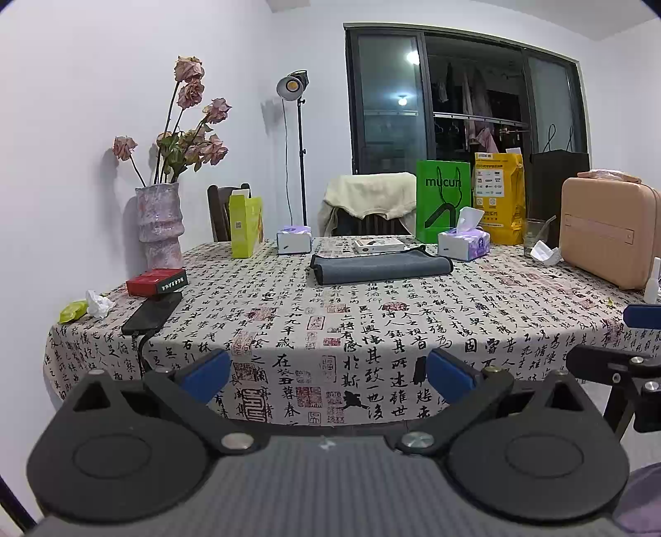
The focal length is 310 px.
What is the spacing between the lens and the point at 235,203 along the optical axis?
0.826 m

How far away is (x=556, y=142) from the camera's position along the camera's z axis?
2.119 metres

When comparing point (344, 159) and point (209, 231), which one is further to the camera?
point (344, 159)

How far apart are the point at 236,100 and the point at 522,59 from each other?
2.592m

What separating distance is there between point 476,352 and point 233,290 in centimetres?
45.9

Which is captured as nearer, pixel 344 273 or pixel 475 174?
pixel 344 273

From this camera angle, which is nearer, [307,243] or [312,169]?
[307,243]

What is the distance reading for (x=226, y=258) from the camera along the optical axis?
882mm

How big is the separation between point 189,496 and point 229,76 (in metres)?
1.751

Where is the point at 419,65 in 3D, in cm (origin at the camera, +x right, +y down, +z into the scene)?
(76.0, -174.5, 206.1)

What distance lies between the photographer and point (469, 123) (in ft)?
9.853

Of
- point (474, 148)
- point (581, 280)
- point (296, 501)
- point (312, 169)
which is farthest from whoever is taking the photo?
point (474, 148)

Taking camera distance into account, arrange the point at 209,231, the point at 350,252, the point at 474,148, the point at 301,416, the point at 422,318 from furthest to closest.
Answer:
the point at 474,148 > the point at 209,231 > the point at 350,252 > the point at 422,318 > the point at 301,416

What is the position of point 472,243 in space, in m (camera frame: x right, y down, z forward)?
(0.365, -0.079, 0.721)

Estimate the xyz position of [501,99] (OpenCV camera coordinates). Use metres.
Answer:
(2.190, -2.222, 2.992)

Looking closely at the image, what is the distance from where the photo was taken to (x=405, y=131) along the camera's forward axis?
90.45 inches

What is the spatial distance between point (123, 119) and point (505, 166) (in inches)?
45.69

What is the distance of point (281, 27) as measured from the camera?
1954 millimetres

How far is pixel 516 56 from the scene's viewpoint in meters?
2.006

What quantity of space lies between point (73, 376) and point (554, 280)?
105.1 cm

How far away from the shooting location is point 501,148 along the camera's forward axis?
2839mm

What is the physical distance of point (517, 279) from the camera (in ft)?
1.893

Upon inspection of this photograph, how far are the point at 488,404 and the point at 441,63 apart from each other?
13.410ft
